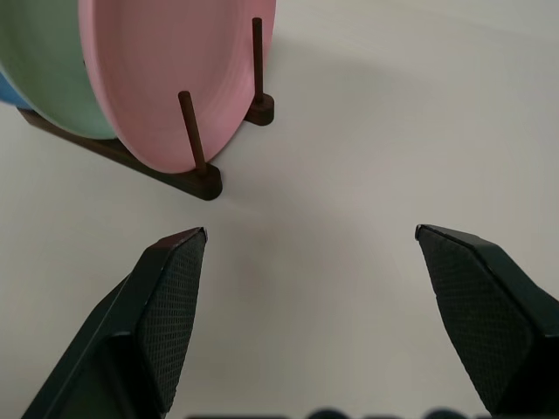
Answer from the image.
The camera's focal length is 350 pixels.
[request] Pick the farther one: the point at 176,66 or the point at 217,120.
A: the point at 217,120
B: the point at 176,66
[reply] A
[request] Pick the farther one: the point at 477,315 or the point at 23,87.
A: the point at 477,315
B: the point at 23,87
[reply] B
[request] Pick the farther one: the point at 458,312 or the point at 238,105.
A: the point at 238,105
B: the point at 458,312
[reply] A
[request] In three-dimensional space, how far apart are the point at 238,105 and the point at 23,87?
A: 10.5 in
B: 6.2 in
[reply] B
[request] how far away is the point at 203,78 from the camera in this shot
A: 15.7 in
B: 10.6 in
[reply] B
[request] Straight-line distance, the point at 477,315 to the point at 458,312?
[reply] 0.3 in
